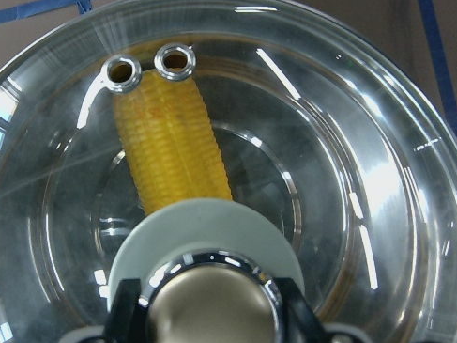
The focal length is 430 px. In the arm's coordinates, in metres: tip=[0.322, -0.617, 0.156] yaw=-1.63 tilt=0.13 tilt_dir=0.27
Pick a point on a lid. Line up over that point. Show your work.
Lid: at (327, 142)
Going straight down, the gripper lands at: (205, 302)
Gap right in the picture ≈ 0.071 m
Gap up in the picture ≈ 0.059 m
Picture right, in the arm's axes = (cos(yaw), sin(yaw)) = (cos(-1.63), sin(-1.63)) = (-0.059, -0.998)
Picture up, in the arm's axes = (-sin(yaw), cos(yaw)) = (0.998, -0.059)
Move = gap right × picture right + gap up × picture up = 0.071 × (-0.059, -0.998) + 0.059 × (0.998, -0.059) = (0.055, -0.074) m
Goal = tip + move = (0.322, -0.617) + (0.055, -0.074) = (0.377, -0.691) m
Length of the move = √(0.055² + (-0.074)²) = 0.092 m
Lined up before moving (within 0.02 m)? 0.092 ≥ 0.02, so no
